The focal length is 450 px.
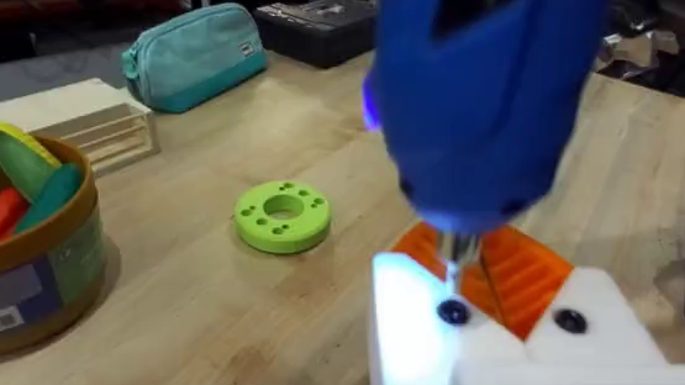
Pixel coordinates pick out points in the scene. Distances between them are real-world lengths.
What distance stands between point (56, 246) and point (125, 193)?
0.588 feet

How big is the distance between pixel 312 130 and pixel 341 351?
1.077ft

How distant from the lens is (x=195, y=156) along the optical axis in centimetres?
51.1

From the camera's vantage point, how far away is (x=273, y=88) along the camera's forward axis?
0.674m

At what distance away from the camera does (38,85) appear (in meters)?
1.227

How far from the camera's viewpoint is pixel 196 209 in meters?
0.437

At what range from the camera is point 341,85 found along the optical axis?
704 mm

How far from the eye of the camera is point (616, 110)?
0.724 meters

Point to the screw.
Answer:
(452,311)

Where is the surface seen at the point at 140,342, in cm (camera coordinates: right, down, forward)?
(-14.2, 10.5, 31.6)

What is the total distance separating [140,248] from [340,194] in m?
0.198

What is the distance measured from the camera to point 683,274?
0.421 meters

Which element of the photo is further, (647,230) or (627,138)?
(627,138)

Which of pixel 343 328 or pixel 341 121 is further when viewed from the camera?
pixel 341 121

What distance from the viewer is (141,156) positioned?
19.48 inches

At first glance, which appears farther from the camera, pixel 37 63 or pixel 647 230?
pixel 37 63

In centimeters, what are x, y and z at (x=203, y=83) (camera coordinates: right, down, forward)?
(-18.6, -14.5, 60.8)

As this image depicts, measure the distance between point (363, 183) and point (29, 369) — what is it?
0.329 m
